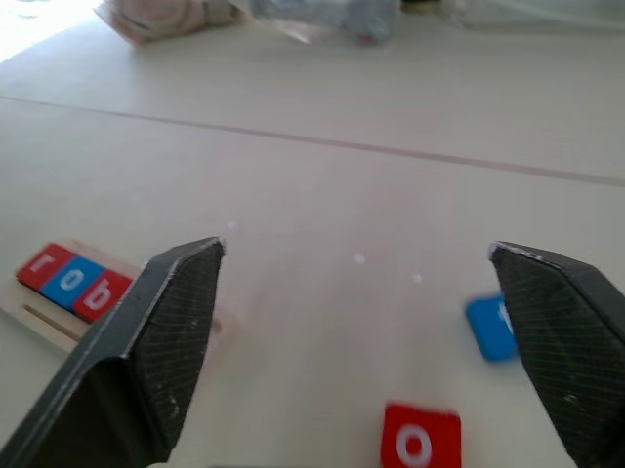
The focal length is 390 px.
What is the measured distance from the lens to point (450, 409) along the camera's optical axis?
158 millimetres

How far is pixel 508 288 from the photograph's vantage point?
9.3cm

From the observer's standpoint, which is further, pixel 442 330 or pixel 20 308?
pixel 20 308

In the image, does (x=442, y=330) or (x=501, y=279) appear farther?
(x=442, y=330)

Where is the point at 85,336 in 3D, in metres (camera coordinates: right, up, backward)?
(-0.035, -0.016, -0.060)

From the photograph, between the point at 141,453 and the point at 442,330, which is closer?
the point at 141,453

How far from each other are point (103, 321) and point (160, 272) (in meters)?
0.013

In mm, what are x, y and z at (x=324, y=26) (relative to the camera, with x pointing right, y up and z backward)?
(18, 217, -402)

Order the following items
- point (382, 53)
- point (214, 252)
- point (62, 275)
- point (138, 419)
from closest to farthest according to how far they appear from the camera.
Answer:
1. point (138, 419)
2. point (214, 252)
3. point (62, 275)
4. point (382, 53)

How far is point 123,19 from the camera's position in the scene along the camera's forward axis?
18.96 inches

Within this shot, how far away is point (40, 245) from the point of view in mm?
284

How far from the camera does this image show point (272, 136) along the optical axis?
329 mm

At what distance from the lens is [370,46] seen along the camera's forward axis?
1.358ft

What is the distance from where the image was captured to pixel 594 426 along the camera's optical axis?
6.4cm

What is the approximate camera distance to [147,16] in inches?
18.71

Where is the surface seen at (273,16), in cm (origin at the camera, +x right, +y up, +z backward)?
(-3.7, 23.7, -41.6)

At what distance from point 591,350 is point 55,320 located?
0.254 metres

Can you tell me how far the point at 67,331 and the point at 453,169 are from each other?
10.17 inches

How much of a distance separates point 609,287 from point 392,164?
0.215 m

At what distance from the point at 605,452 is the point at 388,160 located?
9.15 inches

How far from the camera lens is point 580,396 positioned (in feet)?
0.219

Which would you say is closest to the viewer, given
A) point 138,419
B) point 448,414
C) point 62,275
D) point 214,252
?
point 138,419
